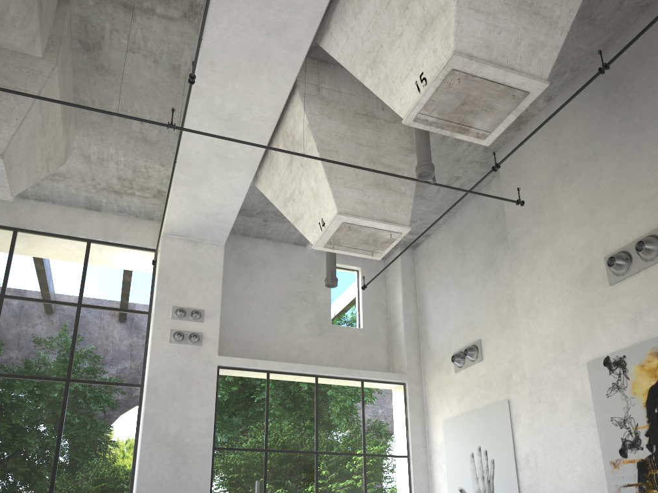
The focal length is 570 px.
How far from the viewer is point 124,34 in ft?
30.2

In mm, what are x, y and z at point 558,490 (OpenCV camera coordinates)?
(3524, 3726, 8393)

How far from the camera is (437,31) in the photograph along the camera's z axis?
627 cm

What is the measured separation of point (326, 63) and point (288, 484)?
2283 cm

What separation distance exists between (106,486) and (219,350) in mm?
13195

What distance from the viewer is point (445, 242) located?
13.9 m

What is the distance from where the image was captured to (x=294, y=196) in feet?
32.1

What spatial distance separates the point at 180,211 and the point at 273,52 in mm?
4742

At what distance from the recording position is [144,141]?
1137cm

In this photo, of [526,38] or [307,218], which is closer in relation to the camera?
[526,38]

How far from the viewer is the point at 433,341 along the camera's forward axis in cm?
1359

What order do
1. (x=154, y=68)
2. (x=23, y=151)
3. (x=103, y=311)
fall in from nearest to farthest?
(x=23, y=151) → (x=154, y=68) → (x=103, y=311)

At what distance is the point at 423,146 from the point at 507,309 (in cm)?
510

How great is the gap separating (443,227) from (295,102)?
610 centimetres

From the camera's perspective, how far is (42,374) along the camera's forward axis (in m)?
25.4

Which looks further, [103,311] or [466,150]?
[103,311]

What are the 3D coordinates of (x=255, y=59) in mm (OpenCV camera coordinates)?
(-1046, -2620, 8620)

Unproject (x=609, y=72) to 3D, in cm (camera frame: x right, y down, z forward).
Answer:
(431, -264, 930)

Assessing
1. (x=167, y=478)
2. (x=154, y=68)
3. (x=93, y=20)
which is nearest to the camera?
(x=93, y=20)

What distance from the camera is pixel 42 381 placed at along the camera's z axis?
24.0 meters

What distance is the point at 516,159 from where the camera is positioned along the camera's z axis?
438 inches

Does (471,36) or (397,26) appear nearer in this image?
(471,36)

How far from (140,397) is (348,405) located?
2292 cm
